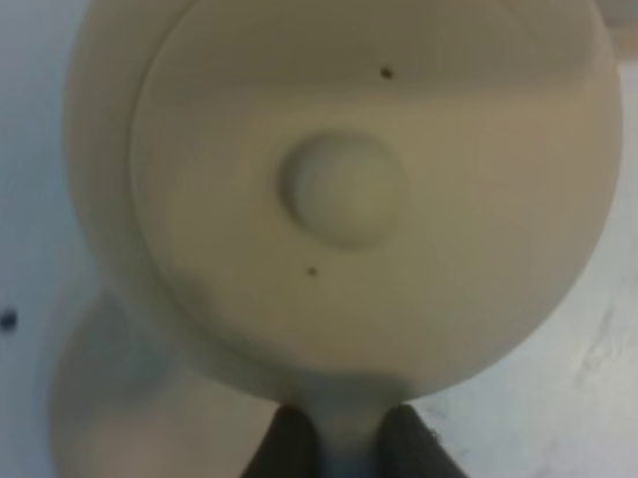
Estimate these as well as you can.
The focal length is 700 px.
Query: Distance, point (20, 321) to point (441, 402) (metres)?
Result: 0.144 m
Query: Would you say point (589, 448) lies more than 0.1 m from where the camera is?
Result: yes
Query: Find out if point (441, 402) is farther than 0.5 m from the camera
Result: no
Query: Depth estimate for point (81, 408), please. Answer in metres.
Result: 0.237 m
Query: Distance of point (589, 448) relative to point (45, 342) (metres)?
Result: 0.186 m
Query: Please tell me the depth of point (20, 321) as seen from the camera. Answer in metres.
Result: 0.239 m
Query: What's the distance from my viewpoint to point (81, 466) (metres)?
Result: 0.238 m
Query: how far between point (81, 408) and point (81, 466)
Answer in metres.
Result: 0.020 m
